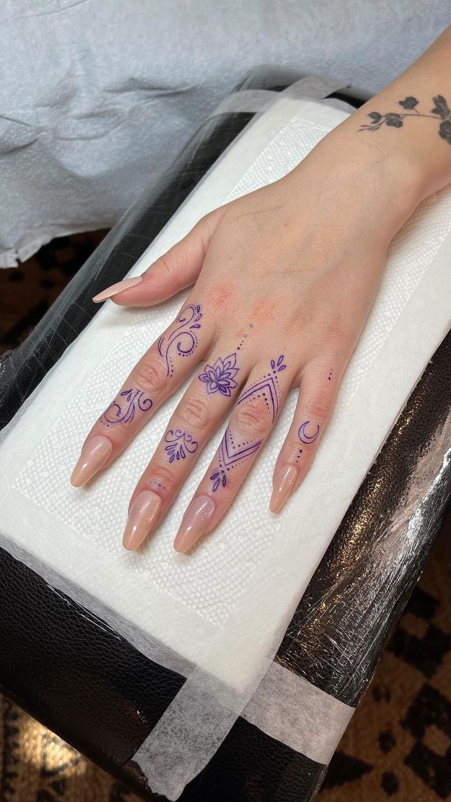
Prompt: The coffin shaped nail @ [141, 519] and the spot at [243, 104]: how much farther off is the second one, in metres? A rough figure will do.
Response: 0.11

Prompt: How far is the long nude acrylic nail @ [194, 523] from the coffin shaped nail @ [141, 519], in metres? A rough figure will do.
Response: 0.02

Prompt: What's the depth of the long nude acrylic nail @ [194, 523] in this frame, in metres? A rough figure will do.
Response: 0.31

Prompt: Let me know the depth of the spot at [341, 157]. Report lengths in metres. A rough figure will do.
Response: 0.36

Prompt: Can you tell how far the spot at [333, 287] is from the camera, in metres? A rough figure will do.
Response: 0.35

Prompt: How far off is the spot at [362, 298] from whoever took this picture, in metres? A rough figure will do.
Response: 0.35

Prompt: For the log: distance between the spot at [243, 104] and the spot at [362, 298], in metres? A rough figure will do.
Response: 0.14

